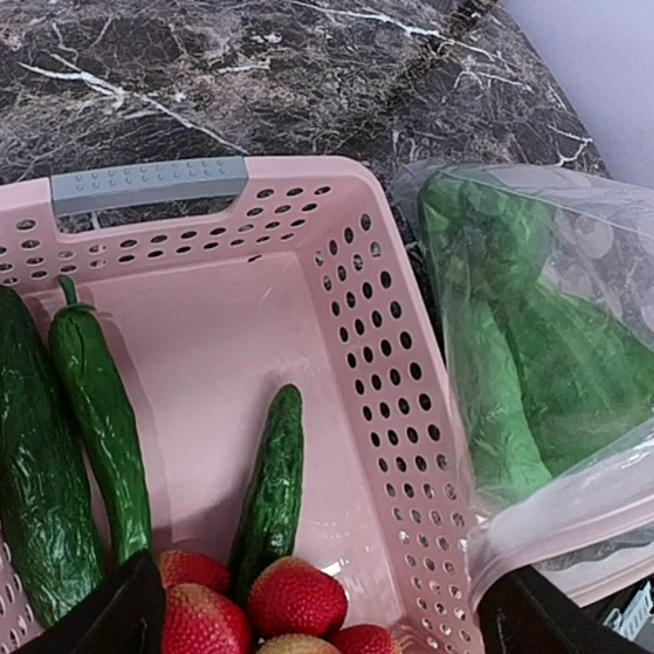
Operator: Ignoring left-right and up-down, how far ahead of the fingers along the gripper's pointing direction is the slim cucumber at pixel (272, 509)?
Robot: 0.092 meters
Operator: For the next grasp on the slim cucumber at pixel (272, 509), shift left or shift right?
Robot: Left
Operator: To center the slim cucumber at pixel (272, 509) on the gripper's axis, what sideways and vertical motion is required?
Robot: 0.021 meters to the left; 0.075 meters down
